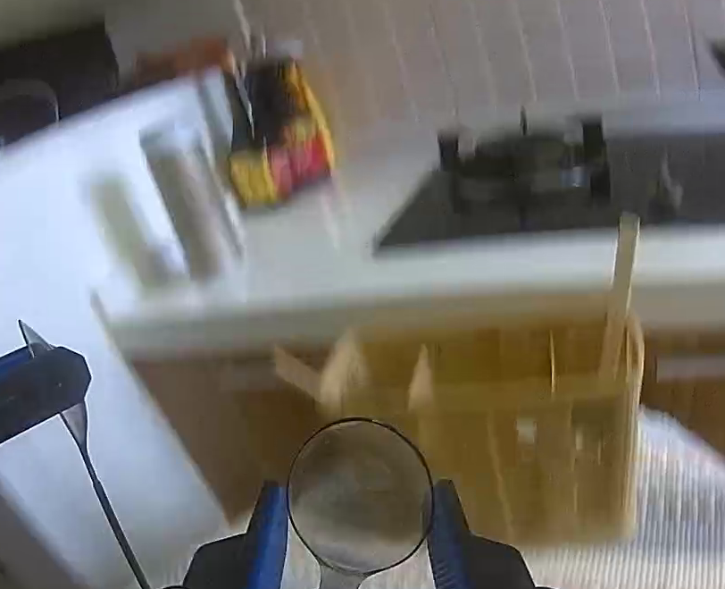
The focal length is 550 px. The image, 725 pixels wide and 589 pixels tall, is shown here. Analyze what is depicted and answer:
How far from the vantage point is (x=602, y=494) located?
300 mm

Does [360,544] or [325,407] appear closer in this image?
[360,544]

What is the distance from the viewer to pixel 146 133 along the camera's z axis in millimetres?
585

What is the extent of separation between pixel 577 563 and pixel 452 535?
0.282 m

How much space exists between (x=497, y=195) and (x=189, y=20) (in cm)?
76.9

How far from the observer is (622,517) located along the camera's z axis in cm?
30.7

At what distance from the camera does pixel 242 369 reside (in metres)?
0.625

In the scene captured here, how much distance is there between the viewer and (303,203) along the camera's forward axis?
0.871 m

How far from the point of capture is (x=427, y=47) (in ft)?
3.049

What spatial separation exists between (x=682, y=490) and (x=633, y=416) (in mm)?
129

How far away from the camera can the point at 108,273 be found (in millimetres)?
671

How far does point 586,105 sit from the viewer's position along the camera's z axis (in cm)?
88.0

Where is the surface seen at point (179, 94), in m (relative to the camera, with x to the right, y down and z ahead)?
(-0.292, -0.332, 0.821)

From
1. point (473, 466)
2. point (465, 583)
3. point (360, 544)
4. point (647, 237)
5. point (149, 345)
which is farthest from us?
point (149, 345)

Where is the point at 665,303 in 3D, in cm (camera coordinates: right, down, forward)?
(24.9, 0.1, 40.5)

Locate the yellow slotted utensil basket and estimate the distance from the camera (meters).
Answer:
[541, 431], 0.282 meters

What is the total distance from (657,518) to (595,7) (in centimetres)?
82.6

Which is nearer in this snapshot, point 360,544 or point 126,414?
point 360,544
